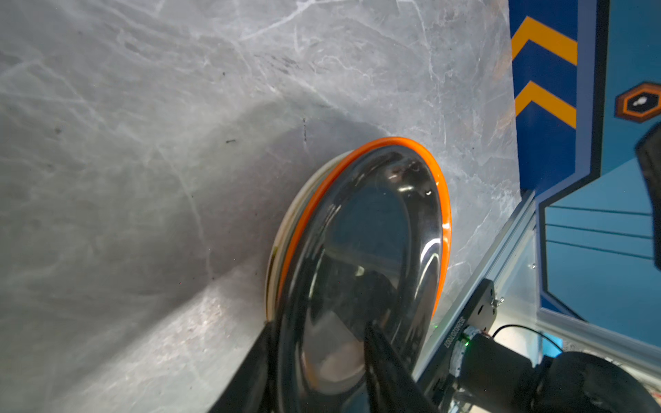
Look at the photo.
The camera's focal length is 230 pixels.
<question>depth from camera for the surface at <371, 51>
(1) 0.080 meters
(2) 0.166 meters</question>
<answer>2</answer>
<question>Depth-wise, the surface at <168, 27> or the surface at <397, 106>: which comes first?
(1) the surface at <397, 106>
(2) the surface at <168, 27></question>
<answer>2</answer>
<question>How far away does the surface at <70, 114> sit from the point where this was shot?
(1) 0.152 meters
(2) 0.085 meters</question>
<answer>2</answer>
<question>The surface at <373, 313> is how far from the camera?
(1) 0.651 meters
(2) 0.137 meters
(3) 0.299 meters
(4) 0.063 meters</question>
<answer>2</answer>
<question>how far away is the surface at <397, 106> from the surface at <70, 114>
(1) 0.344 meters
(2) 0.104 meters
(3) 0.189 meters
(4) 0.057 meters</question>
<answer>3</answer>
